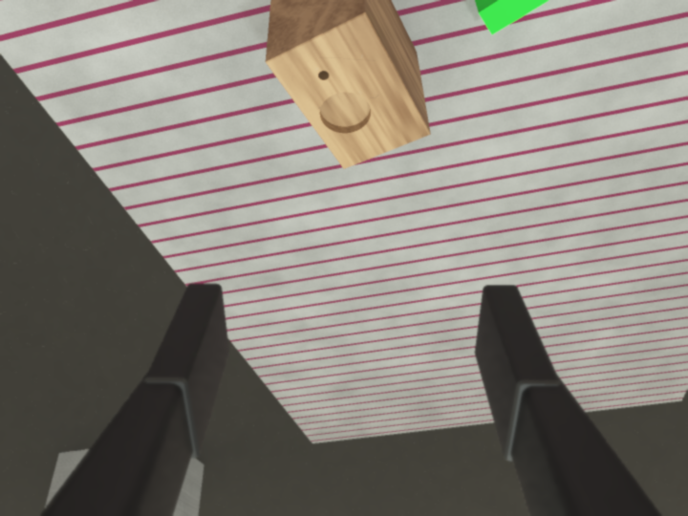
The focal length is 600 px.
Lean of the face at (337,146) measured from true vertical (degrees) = 90
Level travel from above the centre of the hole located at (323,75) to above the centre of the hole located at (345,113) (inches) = 1.0
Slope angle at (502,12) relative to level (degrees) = 0
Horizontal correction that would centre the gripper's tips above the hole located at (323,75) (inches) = 2.4
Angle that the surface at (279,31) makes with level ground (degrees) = 90
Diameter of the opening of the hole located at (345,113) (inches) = 1.0
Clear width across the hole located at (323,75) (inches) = 0.2
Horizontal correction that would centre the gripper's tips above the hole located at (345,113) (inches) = 3.2
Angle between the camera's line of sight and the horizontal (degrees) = 37
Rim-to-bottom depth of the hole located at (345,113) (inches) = 0.2
